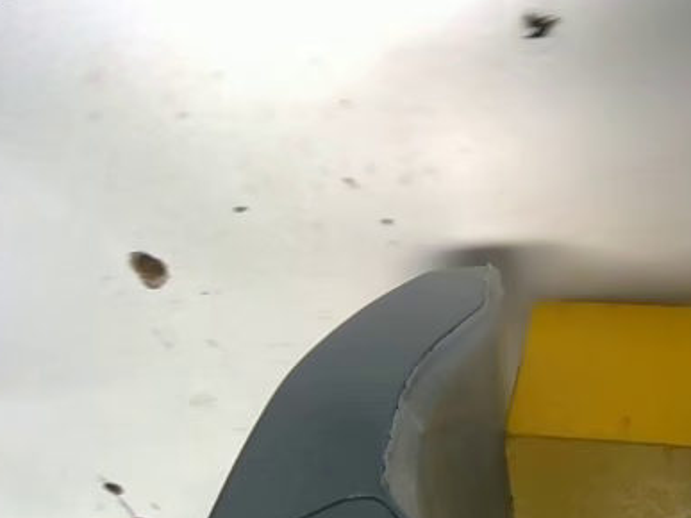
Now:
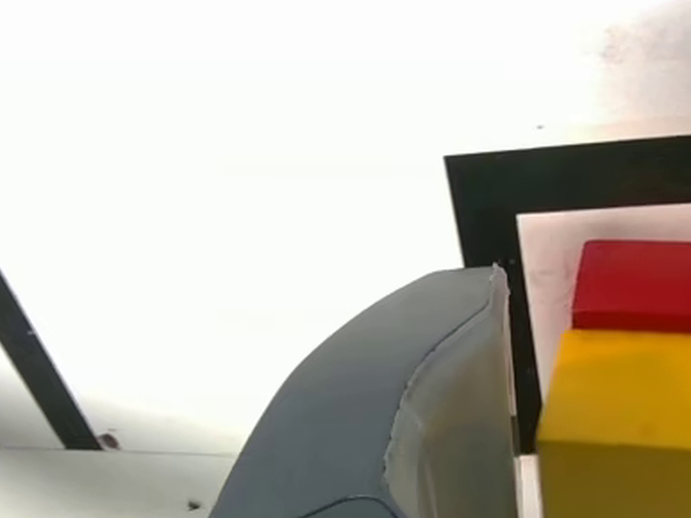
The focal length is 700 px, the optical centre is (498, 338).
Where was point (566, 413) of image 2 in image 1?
moved
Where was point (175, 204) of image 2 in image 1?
out of view
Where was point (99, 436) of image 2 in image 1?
out of view
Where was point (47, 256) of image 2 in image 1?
out of view
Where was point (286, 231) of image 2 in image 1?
out of view
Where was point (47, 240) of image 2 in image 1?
out of view
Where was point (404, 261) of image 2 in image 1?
out of view
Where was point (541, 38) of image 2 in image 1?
out of view
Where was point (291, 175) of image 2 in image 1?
out of view
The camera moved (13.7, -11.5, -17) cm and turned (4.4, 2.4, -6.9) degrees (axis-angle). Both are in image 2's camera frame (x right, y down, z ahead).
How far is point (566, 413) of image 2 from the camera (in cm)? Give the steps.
Match in image 1: it moved, so can't triangulate
Depth by eye ≈ 14.0 cm
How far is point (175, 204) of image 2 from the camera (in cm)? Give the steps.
Match in image 1: out of view, so can't triangulate
Depth by eye ≈ 21.7 cm
